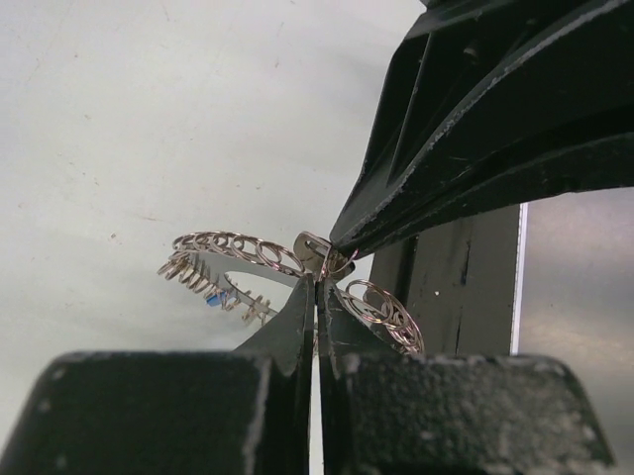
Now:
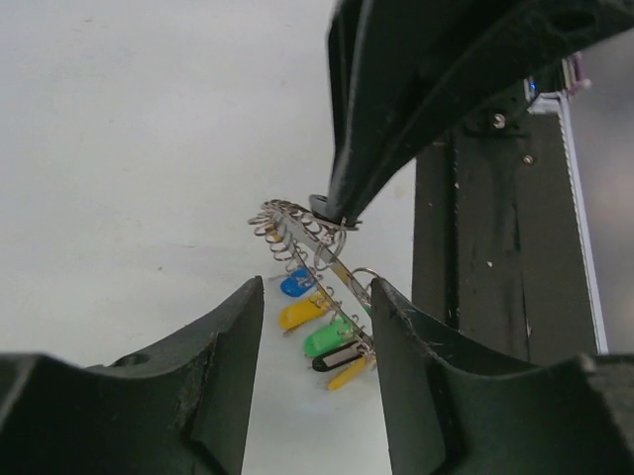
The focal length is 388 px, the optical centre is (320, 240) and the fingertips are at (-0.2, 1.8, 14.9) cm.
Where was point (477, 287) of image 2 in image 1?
[422, 312]
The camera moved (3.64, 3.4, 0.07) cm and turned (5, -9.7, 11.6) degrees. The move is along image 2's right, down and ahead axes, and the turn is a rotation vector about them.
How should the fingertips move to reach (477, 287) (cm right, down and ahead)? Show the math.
Match in image 1: (422, 312)
Lens distortion: small
With the camera's turn undone = (422, 312) rotated by (-5, 9.7, -11.6) degrees = (516, 322)
Shift in x = 516 - 477 = 39 px
Pixels from centre = 516 - 320 = 196 px
Depth = (focal length * move right - pixels from centre * move ahead) / shift = (388 * 3.64 - 196 * 0.07) / 39 = (1412.32 - 13.72) / 39 = 1398.6 / 39 = 35.9 cm
Right of the camera ~ 14.7 cm
Down from the camera ~ 4.4 cm
From the fingertips = (right, down, depth) - fingertips = (14.7, 4.4, 35.9) - (-0.2, 1.8, 14.9) = (14.9, 2.6, 21.0) cm
Between the fingers? no
